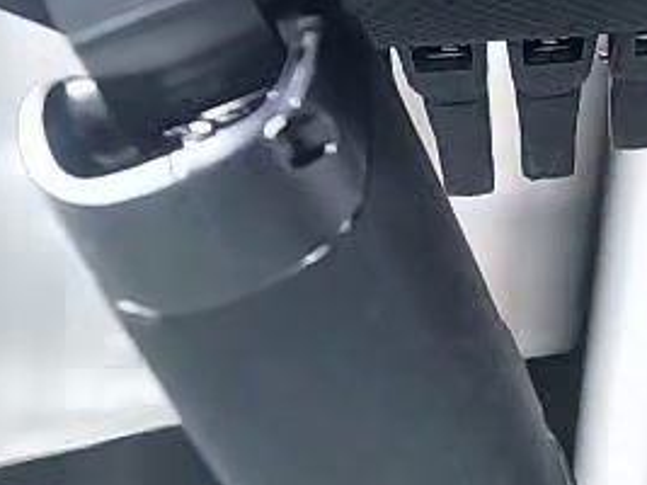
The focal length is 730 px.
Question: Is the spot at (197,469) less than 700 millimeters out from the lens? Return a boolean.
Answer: true

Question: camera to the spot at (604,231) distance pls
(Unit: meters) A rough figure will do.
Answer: The camera is 0.51 meters from the spot at (604,231).

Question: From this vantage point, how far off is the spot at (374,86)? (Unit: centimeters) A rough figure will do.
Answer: 7 centimeters, roughly.

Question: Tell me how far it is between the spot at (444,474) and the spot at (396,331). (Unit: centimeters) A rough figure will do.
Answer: About 2 centimeters apart.

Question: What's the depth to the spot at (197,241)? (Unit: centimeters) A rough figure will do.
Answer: The camera is 7 centimeters from the spot at (197,241).

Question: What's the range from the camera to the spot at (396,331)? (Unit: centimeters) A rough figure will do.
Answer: 7 centimeters.

